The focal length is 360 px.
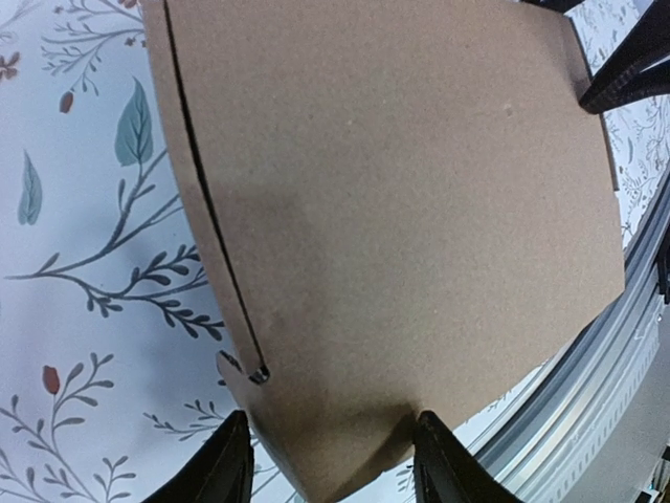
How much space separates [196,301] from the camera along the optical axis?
117mm

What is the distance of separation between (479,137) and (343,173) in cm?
4.6

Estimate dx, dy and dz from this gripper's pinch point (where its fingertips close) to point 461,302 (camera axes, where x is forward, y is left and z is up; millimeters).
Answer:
(2, -36, 37)

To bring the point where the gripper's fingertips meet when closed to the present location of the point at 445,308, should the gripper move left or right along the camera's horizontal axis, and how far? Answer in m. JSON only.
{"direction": "right", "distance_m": 0.031}

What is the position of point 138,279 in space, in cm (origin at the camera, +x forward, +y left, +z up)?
(11.0, 6.6, -1.1)

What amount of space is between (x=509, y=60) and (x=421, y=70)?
4.2cm

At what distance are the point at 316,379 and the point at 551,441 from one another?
0.234 m

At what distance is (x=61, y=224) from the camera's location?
0.098 m

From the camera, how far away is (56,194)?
0.319 ft

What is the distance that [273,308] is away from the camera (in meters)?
0.075

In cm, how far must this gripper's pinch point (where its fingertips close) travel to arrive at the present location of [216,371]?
5.1

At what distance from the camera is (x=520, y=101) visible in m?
0.103

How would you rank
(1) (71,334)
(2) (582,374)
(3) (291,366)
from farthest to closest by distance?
(2) (582,374) > (1) (71,334) > (3) (291,366)

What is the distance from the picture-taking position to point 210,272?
0.072 metres

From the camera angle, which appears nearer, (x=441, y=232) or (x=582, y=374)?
(x=441, y=232)

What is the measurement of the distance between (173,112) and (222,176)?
0.058ft

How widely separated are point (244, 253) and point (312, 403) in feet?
0.130

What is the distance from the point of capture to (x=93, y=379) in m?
0.103

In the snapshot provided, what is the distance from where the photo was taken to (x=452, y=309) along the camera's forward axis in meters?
0.094

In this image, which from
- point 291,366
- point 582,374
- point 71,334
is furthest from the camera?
point 582,374

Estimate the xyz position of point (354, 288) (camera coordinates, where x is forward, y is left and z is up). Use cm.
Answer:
(8.2, -0.5, -1.0)

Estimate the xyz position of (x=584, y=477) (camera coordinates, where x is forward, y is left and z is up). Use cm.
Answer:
(23.4, -24.4, -22.4)

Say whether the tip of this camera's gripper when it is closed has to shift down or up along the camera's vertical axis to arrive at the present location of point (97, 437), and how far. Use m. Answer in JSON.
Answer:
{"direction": "down", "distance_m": 0.020}

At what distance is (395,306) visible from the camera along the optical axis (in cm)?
8.7

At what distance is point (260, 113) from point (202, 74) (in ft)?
0.051
